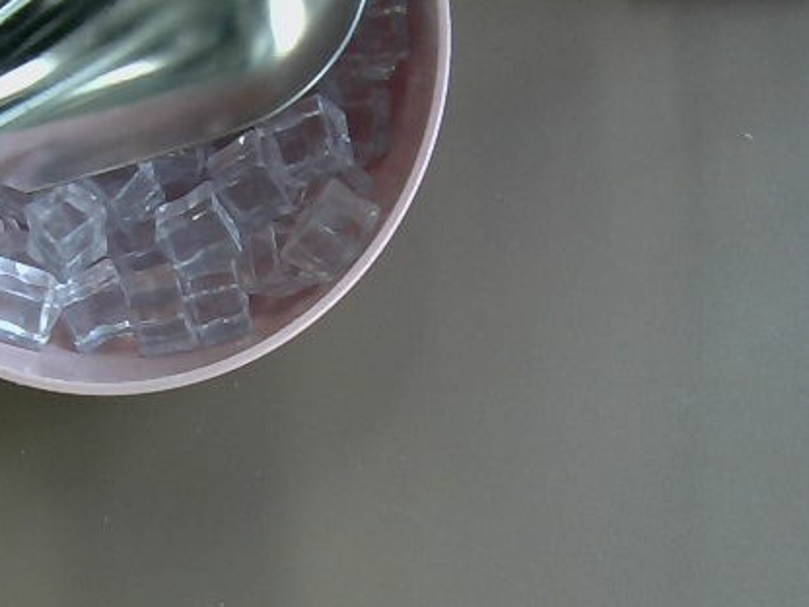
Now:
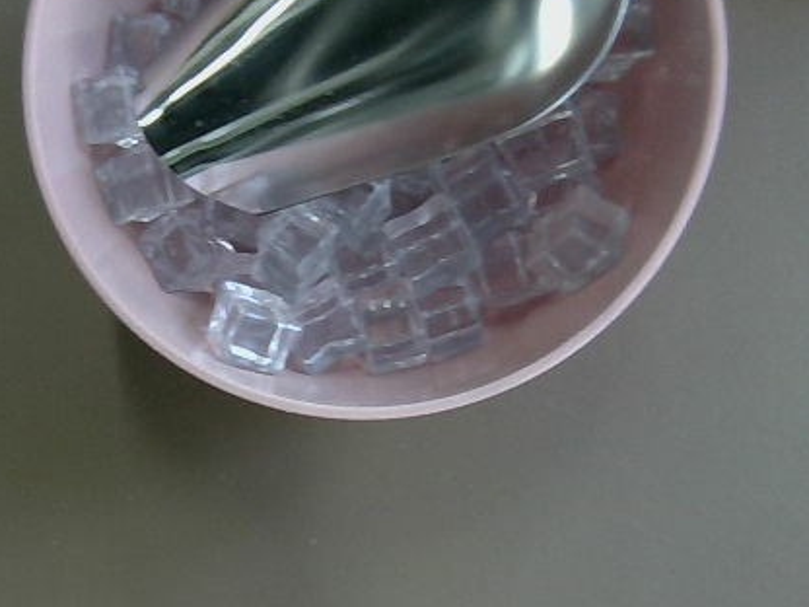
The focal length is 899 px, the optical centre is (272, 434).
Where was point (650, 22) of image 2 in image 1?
[406, 23]
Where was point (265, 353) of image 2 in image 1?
[35, 329]
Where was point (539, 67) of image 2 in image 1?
[277, 57]
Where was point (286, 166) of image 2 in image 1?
[49, 143]
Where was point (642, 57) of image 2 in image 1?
[403, 58]
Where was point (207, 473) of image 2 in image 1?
[12, 449]
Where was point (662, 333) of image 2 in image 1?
[454, 333]
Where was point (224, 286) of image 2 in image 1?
out of view
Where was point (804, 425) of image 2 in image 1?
[586, 429]
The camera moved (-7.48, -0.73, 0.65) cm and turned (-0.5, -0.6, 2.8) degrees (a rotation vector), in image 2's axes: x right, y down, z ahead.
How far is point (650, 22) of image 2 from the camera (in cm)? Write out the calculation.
In image 1: (406, 23)
Lens distortion: small
Without the rotation = (406, 23) rotated by (0.5, 0.6, -2.8) degrees = (396, 7)
Disparity in x = 396 - 650 = -254 px
Pixels from centre = 396 - 272 = 124 px
Depth = (focal length · move right - pixels from centre · move ahead) / disparity = (899 · (-7.48) - 124 · 0.65) / (-254) = (-6724.52 - 80.6) / (-254) = -6805.12 / (-254) = 26.8 cm
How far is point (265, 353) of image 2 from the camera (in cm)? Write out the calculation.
In image 1: (35, 329)
Lens distortion: small
Without the rotation = (35, 329) rotated by (0.5, 0.6, -2.8) degrees = (40, 333)
Disparity in x = 40 - 265 = -225 px
Pixels from centre = 40 - 272 = -232 px
Depth = (focal length · move right - pixels from centre · move ahead) / disparity = (899 · (-7.48) - (-232) · 0.65) / (-225) = (-6724.52 - (-150.8)) / (-225) = -6573.72 / (-225) = 29.2 cm
